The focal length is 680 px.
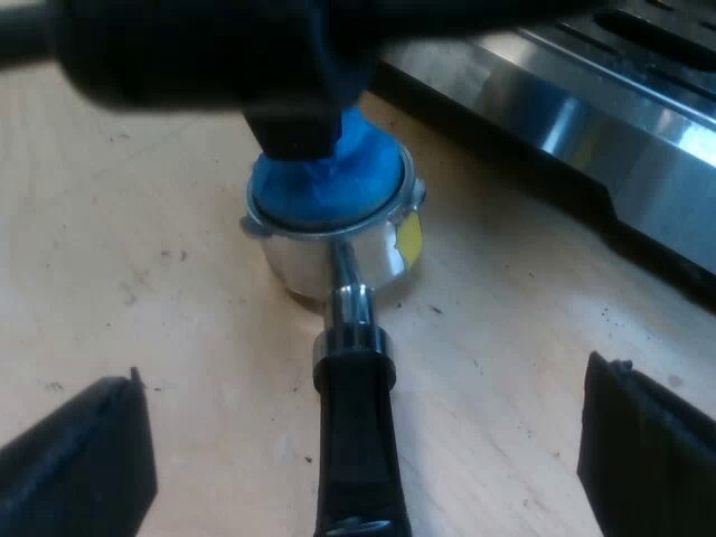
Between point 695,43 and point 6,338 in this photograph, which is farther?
point 695,43

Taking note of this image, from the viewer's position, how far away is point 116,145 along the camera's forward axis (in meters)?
0.300

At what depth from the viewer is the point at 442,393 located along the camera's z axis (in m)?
0.226

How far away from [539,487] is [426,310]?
2.86 inches

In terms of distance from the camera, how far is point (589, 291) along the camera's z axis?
0.845 ft

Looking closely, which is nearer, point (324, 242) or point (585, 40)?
point (324, 242)

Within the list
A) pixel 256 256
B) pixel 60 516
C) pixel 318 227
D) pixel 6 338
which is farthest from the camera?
pixel 256 256

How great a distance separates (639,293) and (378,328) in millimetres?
107

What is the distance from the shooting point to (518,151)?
0.284 meters

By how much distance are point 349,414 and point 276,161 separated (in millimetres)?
82

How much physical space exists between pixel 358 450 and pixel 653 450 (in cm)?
10.7

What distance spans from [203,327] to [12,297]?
69mm

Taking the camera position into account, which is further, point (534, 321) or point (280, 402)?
point (534, 321)

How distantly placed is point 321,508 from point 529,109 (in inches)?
6.78

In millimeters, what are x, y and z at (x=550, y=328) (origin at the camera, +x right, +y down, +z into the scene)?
(66, 17, 246)

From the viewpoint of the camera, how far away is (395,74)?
31.0cm

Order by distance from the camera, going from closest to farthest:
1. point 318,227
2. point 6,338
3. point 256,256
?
1. point 318,227
2. point 6,338
3. point 256,256

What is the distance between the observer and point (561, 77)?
25.7cm

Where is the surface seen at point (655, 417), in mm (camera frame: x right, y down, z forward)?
(36, 17, 87)

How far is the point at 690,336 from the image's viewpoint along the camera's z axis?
246 mm

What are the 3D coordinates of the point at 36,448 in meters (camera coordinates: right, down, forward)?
(-0.037, 0.018, 0.076)

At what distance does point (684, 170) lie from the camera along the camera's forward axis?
0.777 ft

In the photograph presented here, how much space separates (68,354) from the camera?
0.230m
